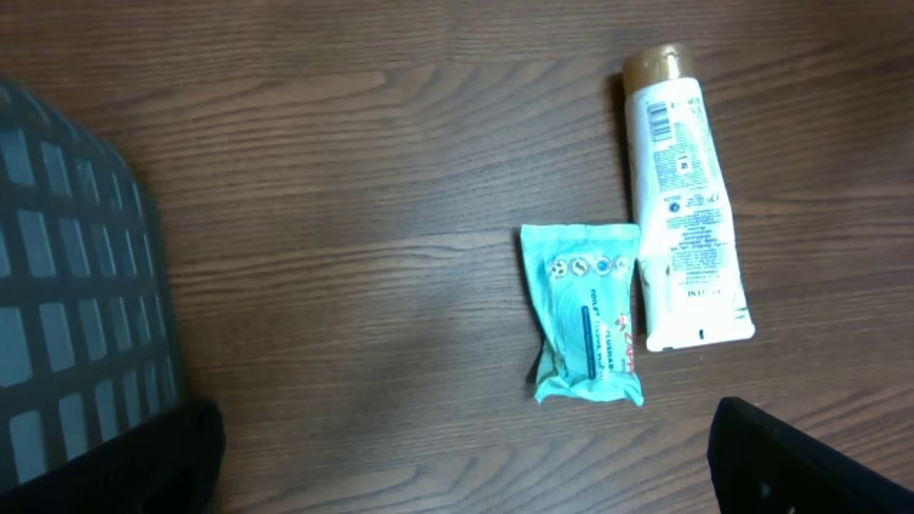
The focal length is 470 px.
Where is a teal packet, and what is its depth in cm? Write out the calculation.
Pixel: (579, 256)
Endpoints: (580, 224), (584, 398)
Size in the image = √((584 − 580)² + (398 − 224)²) = 174 px
Real size ≈ 12.1 cm
Depth = focal length × real size ÷ size in the image = 470 × 12.1 ÷ 174 = 32.7 cm
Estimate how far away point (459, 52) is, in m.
0.341
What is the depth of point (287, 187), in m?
0.324
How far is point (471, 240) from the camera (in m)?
0.338
